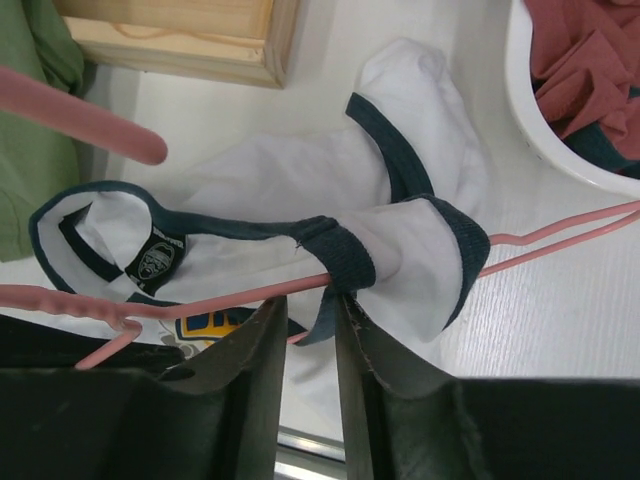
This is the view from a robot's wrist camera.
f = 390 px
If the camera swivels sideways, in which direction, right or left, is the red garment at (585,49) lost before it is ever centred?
Left

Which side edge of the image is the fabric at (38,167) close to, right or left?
Left

